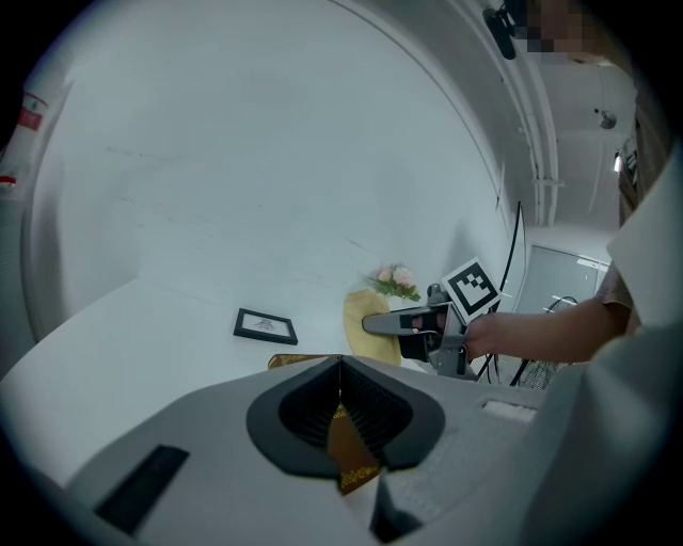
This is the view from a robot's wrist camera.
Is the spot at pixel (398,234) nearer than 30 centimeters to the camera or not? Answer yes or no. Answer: No
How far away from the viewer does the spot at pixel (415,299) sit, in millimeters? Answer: Around 523 millimeters
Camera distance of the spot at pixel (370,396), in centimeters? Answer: Around 6.9 centimeters
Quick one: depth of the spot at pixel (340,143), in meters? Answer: Around 0.423 meters
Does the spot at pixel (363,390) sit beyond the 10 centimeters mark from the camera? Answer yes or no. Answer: No
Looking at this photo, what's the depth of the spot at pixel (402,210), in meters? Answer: Around 0.590 meters
